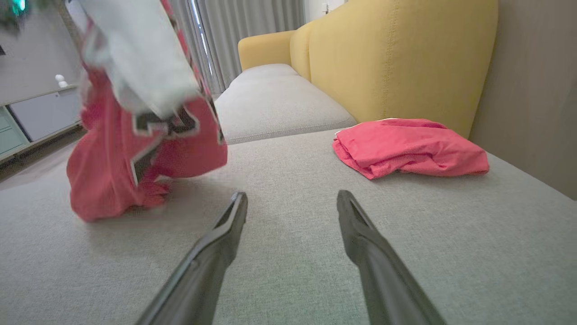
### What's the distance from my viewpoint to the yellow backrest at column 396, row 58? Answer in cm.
Around 52.9 centimeters.

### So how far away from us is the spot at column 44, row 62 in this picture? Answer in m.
That's 2.207 meters.

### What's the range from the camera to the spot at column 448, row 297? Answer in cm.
16.3 centimeters from the camera.

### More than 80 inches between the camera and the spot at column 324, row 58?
no

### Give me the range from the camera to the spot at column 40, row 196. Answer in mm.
About 370 millimeters from the camera.

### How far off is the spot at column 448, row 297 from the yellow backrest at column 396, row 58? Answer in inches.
Just about 21.6 inches.

